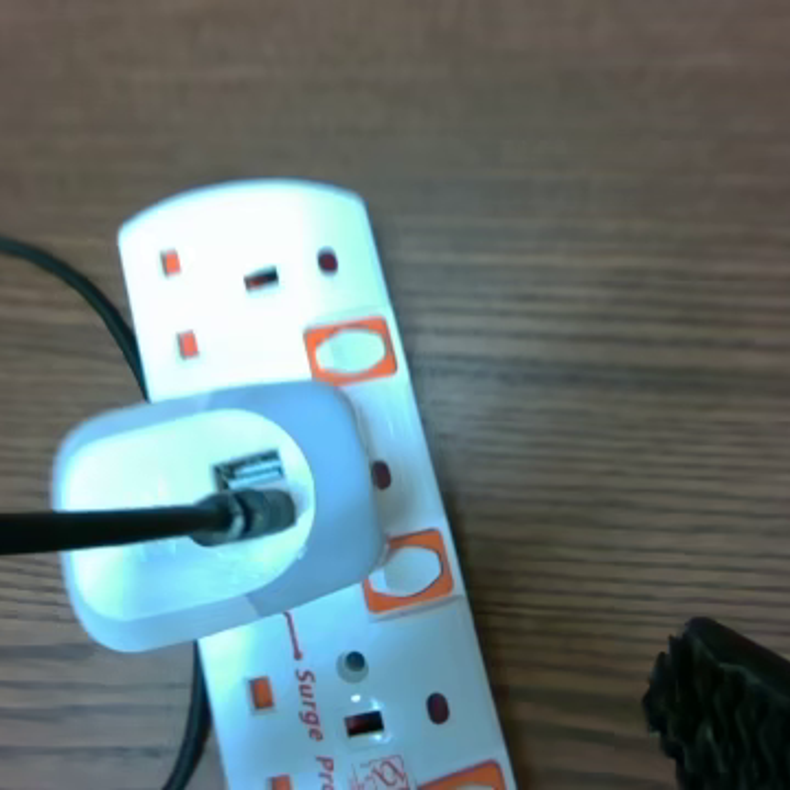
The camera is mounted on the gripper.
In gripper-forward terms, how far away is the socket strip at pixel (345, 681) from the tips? Still 50 millimetres.
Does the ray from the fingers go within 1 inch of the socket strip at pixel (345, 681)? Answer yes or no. no
